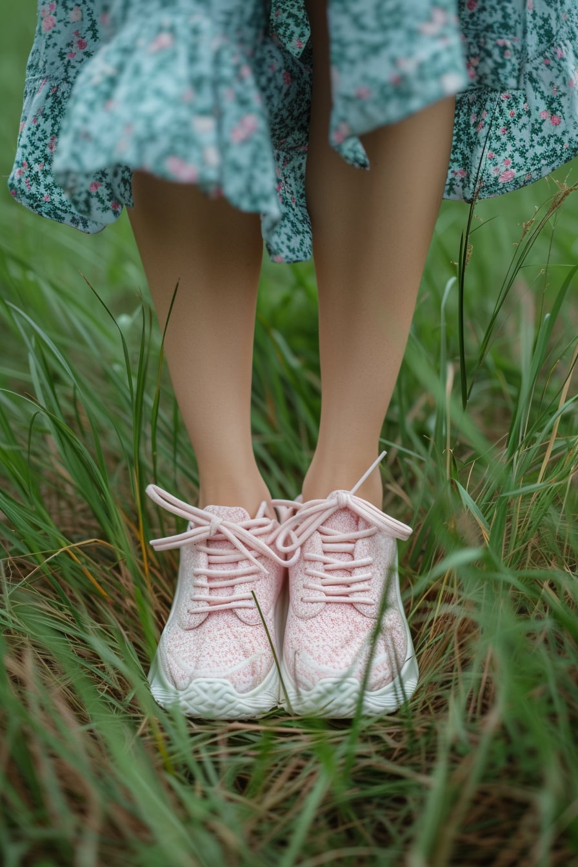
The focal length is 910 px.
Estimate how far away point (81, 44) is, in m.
0.674
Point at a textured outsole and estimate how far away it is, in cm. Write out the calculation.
Location: (350, 687)
Opposite edges: (288, 711), (416, 659)
Apparent size = √((416 - 288)² + (711 - 659)²) = 138 px
Physical size ≈ 9.9 cm
Depth = focal length · physical size / apparent size = 910 · 9.9 / 138 = 65.3 cm
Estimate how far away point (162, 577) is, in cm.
79.6
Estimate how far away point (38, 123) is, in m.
0.694
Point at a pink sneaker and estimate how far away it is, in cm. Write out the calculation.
Location: (346, 607)
Opposite edges: (338, 491), (351, 715)
Apparent size = √((351 - 338)² + (715 - 491)²) = 224 px
Physical size ≈ 17.2 cm
Depth = focal length · physical size / apparent size = 910 · 17.2 / 224 = 69.9 cm
